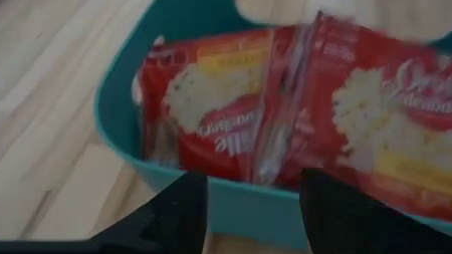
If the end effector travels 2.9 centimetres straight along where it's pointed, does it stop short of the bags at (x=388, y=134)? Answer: yes
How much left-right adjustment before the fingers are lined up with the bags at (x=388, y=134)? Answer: right: 7.6 centimetres
